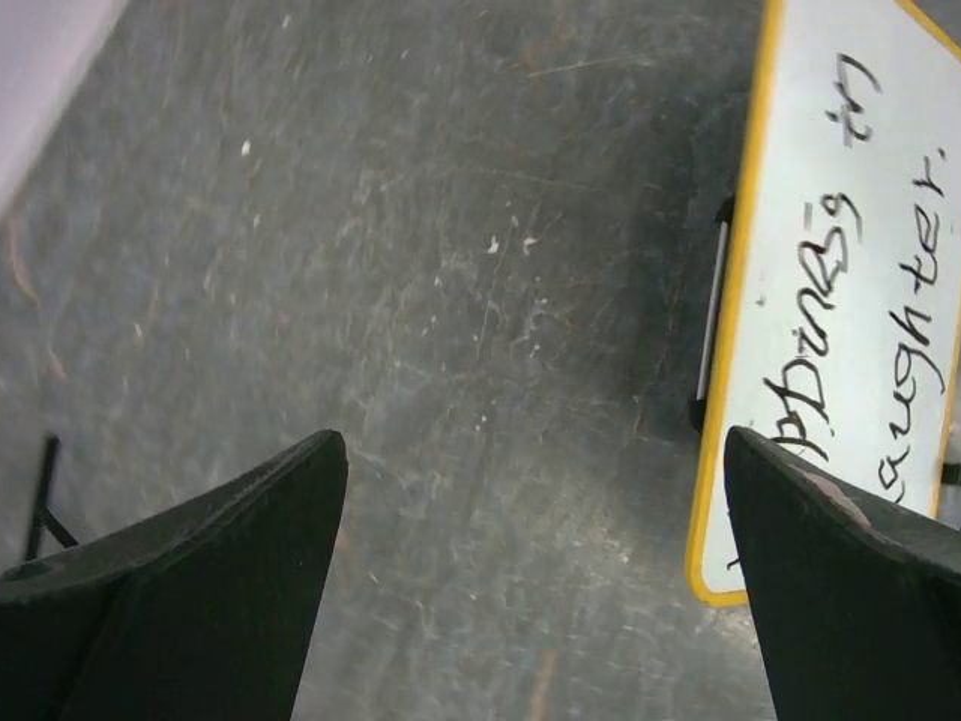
**Check the distance from my fingertips to the whiteboard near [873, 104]. In centimeters, please. Leave out the unit.**
27.3

